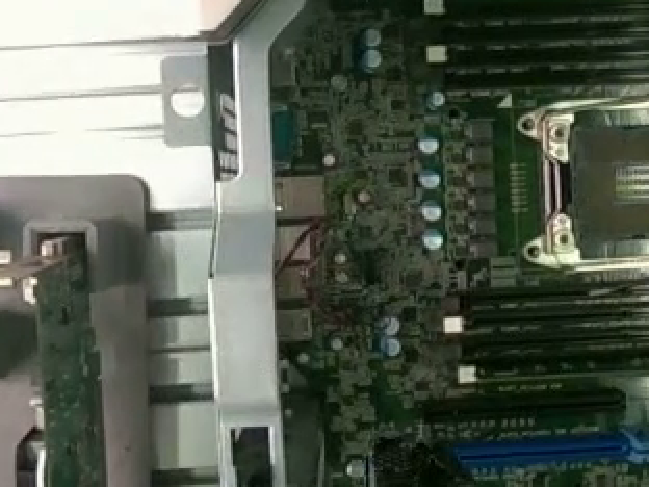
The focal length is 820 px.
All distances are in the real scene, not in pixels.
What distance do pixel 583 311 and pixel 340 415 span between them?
11.7cm

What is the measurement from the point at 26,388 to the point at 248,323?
213 mm

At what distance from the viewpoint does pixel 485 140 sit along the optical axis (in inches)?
13.76

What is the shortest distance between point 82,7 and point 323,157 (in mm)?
132

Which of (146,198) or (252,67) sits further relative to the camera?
(146,198)

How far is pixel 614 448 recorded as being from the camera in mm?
356

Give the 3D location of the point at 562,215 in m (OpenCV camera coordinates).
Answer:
(0.105, -0.012, 0.355)

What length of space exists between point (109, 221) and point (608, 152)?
22.3cm

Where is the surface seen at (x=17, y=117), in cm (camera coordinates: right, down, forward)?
(-14.0, -5.8, 38.1)

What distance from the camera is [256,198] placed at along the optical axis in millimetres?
224

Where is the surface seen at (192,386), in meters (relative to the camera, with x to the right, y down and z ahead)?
(-0.061, 0.066, 0.386)

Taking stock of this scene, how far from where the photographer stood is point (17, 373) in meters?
0.38

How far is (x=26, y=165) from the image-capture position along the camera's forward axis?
38.3 cm

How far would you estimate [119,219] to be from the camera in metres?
0.38

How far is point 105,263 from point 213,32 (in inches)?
6.37

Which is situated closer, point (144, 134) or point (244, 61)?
point (244, 61)

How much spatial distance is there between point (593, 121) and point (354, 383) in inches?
6.15

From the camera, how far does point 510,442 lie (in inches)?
14.26

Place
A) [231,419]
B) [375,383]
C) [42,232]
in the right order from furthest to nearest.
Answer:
[375,383]
[42,232]
[231,419]

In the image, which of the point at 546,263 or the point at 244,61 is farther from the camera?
the point at 546,263

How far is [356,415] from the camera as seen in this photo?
0.36 metres

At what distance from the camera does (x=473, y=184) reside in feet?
1.15

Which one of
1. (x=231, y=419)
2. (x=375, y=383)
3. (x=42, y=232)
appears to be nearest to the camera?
(x=231, y=419)
